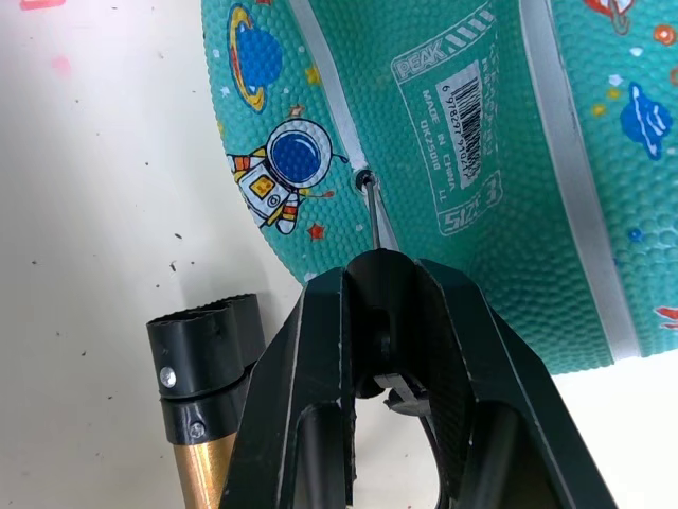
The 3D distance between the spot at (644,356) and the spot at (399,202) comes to 6.8 cm.
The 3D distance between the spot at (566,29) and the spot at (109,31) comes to 17.1 cm.
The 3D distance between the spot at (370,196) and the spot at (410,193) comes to 1.2 cm.
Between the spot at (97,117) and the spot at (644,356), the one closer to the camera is the spot at (644,356).
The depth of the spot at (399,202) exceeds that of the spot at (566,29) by 3.5 cm.
